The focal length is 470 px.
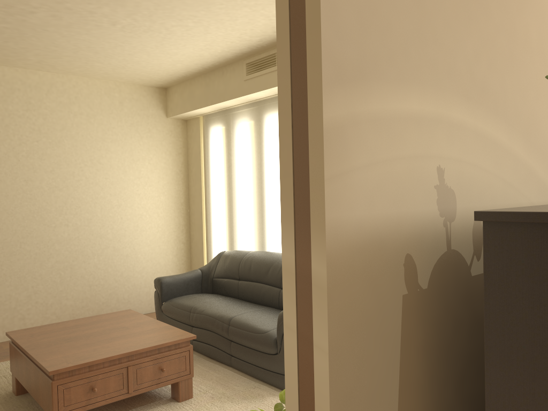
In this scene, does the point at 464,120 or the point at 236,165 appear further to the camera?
the point at 236,165

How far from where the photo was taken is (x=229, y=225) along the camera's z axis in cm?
591

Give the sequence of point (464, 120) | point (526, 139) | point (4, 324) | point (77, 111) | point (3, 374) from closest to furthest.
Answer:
point (464, 120) → point (526, 139) → point (3, 374) → point (4, 324) → point (77, 111)

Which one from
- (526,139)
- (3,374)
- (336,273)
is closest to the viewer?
(336,273)

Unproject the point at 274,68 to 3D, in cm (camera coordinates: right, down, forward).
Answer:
(0, -136, 473)

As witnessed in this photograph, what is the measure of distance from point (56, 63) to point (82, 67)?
0.26 m

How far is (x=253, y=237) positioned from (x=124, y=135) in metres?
2.15

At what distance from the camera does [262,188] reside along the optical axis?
5393mm

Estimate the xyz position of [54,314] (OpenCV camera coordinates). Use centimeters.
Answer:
(-255, 127, 551)

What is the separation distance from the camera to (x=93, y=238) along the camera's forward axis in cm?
580

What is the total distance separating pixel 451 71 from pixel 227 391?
3273 mm

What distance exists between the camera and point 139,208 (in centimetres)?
620

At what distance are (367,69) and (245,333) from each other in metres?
3.42

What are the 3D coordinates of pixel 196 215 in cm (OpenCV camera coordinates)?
(-107, 14, 654)

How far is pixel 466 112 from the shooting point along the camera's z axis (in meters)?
1.08

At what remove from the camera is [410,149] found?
3.07 feet

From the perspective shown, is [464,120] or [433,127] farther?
[464,120]

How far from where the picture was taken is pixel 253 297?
484 cm

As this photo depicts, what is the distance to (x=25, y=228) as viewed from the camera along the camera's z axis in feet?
17.4

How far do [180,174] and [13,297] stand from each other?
252cm

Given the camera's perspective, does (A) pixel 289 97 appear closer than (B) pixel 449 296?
Yes

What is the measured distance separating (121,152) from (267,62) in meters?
2.37

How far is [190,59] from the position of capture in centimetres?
510
